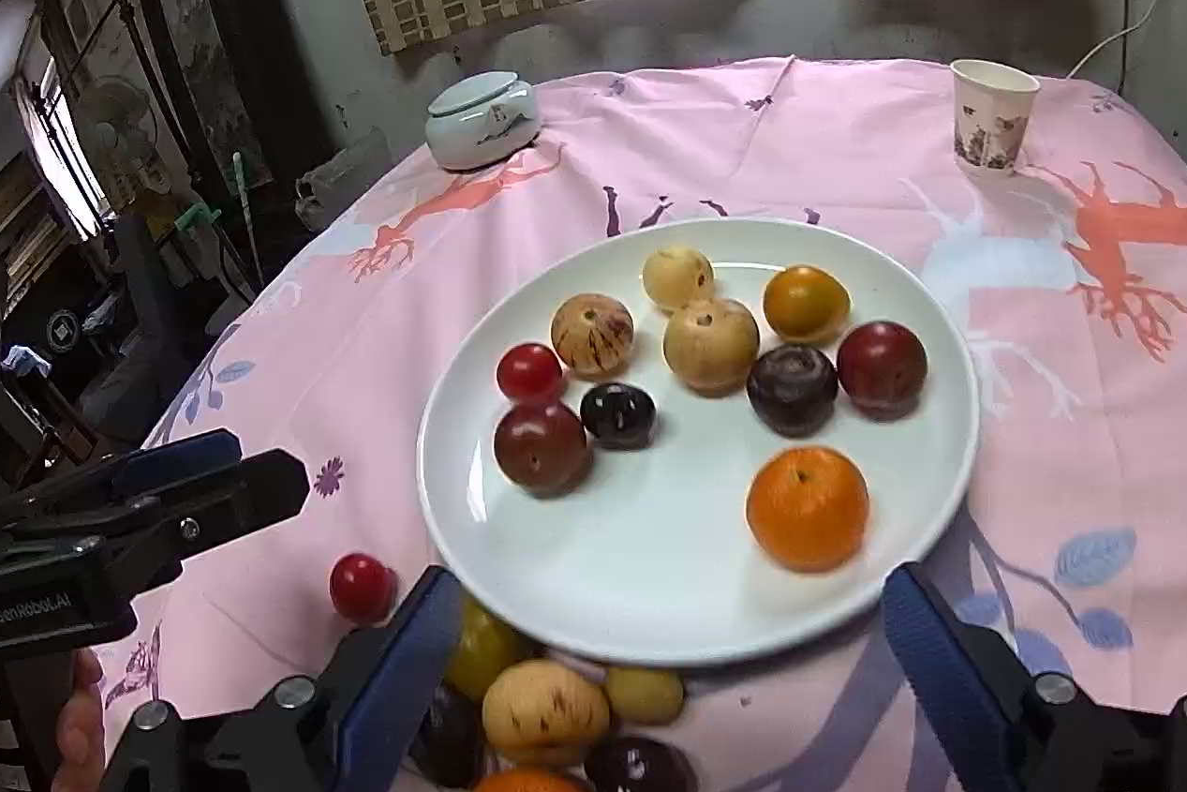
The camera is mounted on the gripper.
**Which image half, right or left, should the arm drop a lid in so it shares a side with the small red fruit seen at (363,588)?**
left

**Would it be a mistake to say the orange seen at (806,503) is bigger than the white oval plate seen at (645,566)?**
yes

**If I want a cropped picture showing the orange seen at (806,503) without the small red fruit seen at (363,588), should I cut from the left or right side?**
left

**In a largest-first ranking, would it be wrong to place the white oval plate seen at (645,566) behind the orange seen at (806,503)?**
yes

